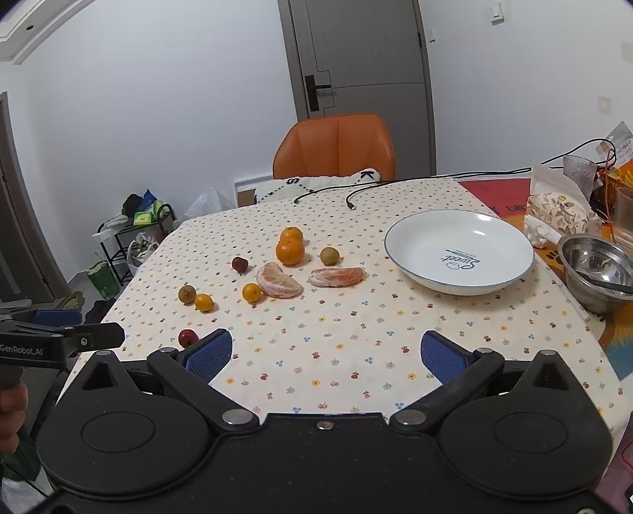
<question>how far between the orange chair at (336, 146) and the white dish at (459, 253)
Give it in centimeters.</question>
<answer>83</answer>
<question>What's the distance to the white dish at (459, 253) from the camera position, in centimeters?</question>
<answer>40</answer>
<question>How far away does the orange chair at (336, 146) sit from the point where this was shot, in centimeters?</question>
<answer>109</answer>
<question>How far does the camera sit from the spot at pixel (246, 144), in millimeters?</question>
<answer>1775</answer>
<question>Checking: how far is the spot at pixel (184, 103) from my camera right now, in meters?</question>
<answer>1.59</answer>
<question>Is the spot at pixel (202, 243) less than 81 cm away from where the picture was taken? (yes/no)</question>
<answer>Yes.</answer>
